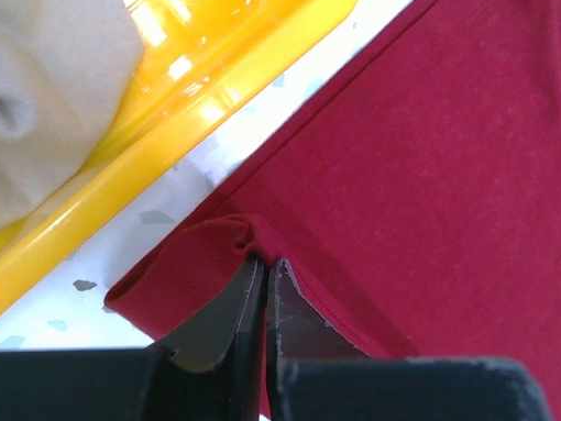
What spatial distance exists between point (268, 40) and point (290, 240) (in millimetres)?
105

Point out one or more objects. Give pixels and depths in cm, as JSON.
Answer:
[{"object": "dark red t-shirt", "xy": [460, 150], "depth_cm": 22.4}]

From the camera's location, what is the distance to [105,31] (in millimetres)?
155

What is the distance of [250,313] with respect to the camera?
0.096 meters

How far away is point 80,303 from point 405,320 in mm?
166

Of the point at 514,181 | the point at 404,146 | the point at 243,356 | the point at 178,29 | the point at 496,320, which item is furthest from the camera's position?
the point at 496,320

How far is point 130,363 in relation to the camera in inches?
1.32

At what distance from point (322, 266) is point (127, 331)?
3.80 inches

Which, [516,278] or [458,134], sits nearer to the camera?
[458,134]

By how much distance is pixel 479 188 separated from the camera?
23.4 centimetres

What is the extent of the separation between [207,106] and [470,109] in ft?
0.513

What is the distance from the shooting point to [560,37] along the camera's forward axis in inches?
8.81

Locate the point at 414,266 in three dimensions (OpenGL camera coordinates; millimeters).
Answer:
(73, -31, -233)

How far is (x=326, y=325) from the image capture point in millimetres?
90

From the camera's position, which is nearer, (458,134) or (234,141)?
(234,141)

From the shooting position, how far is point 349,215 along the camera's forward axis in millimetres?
214

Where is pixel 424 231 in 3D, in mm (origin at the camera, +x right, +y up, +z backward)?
(77, -11, -230)

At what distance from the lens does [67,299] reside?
0.611 feet
